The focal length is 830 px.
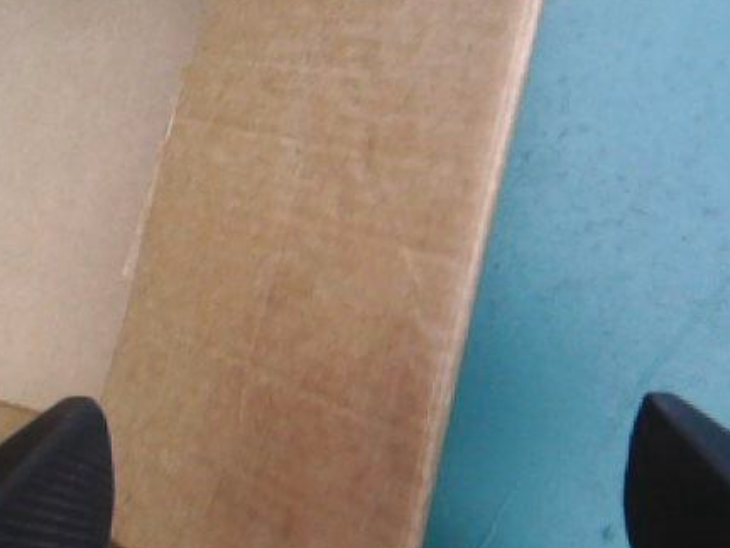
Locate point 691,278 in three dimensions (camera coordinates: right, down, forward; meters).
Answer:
(0.101, 0.001, 0.262)

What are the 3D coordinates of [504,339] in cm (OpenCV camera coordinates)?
(4.4, 2.1, 26.7)

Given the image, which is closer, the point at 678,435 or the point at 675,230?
the point at 678,435

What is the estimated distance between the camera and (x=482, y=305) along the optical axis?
0.268 m

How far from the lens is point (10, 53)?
0.286 metres

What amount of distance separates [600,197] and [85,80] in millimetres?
176

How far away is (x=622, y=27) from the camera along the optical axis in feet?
0.870

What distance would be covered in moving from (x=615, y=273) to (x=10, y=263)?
0.200 m

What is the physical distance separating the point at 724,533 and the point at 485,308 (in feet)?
0.569

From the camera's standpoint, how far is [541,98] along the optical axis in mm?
267

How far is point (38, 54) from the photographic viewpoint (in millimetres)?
285

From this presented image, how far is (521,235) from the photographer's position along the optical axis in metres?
0.268

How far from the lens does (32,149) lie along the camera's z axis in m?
0.284

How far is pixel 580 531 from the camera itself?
26.4cm

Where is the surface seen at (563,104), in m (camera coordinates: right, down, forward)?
(0.064, -0.055, 0.267)

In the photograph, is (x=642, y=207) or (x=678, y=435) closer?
(x=678, y=435)

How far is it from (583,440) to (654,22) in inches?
5.25

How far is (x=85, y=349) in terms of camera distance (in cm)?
28.1

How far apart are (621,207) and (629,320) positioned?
0.117ft

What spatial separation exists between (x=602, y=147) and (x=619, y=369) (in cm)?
7.0
